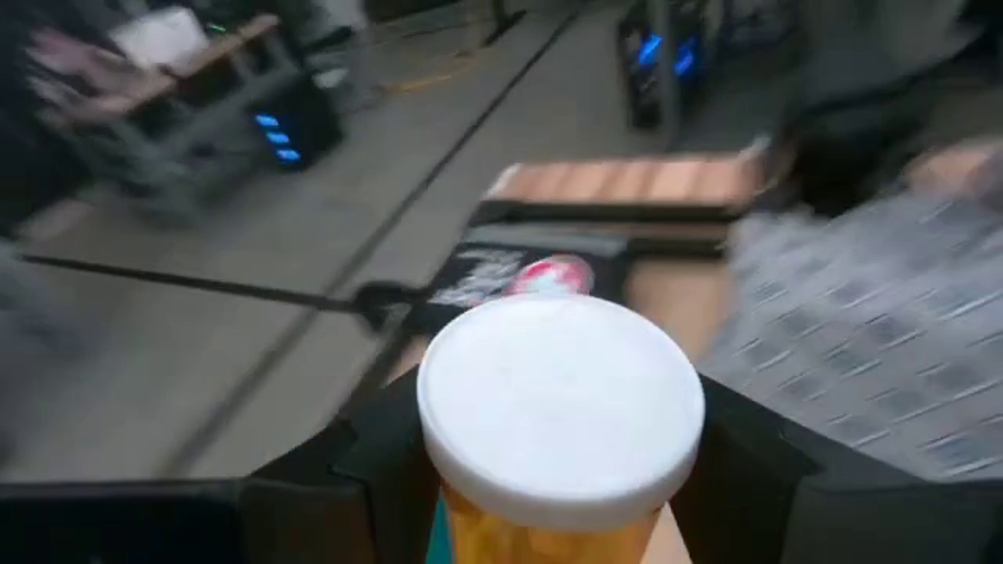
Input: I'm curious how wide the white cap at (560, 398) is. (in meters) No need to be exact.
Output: approximately 0.04 meters
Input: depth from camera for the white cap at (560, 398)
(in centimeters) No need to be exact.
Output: approximately 8 centimeters
